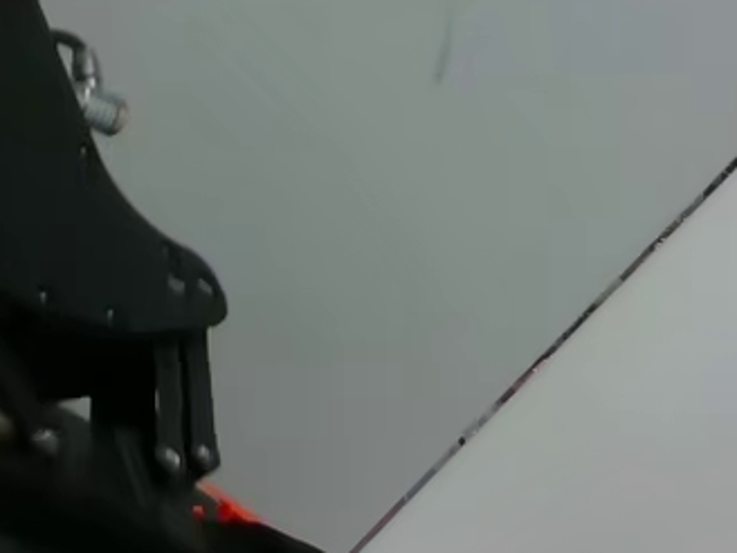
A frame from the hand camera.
[INFO] sensor-to-spot at column 385, row 354 distance: 76.3 cm
[INFO] the spot at column 104, row 10 camera range: 65.9 cm
[INFO] measured depth of the spot at column 313, row 149: 70.8 cm
[INFO] Euclidean distance the spot at column 524, row 524 to the spot at column 104, row 10: 33.8 cm
[INFO] the spot at column 358, row 136 camera range: 71.0 cm
[INFO] the spot at column 252, row 313 depth estimate: 73.8 cm
[INFO] the spot at column 735, row 219 depth value: 73.0 cm
[INFO] the spot at column 524, row 524 z distance from camera: 71.4 cm
